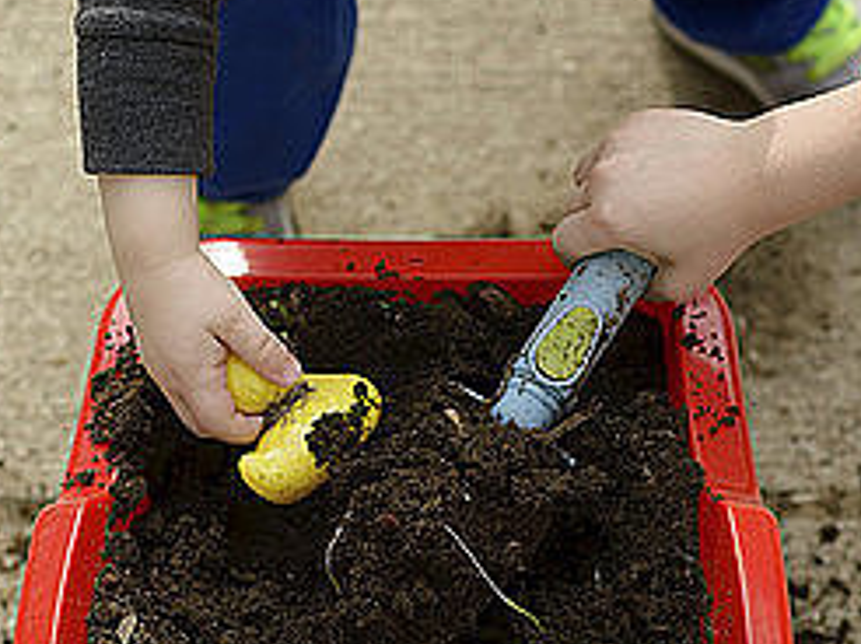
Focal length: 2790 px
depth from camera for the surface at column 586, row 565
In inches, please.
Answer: I'd estimate 51.5 in.
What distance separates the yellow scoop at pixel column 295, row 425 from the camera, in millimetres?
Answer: About 1282 mm from the camera.
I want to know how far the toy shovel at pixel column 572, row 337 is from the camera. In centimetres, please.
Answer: Approximately 127.7 cm.
